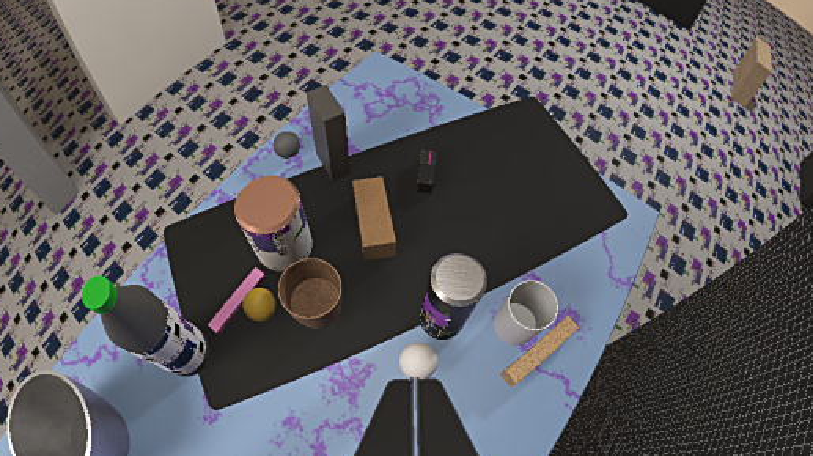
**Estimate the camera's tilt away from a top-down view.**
About 29°

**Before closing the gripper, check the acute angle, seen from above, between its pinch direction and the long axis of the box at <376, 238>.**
About 79°

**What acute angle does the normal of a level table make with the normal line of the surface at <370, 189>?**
About 0°

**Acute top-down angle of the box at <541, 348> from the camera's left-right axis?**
About 36°

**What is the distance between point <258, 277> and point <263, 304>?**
About 0.054 meters

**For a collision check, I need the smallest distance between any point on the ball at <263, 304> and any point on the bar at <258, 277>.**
About 0.007 meters

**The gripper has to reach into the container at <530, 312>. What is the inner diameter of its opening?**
About 0.054 meters

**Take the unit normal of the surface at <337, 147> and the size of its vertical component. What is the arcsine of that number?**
About 1°

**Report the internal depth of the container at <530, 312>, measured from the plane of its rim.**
About 0.070 meters

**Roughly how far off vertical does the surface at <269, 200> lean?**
About 90°

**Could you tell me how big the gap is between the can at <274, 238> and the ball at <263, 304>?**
About 0.031 meters

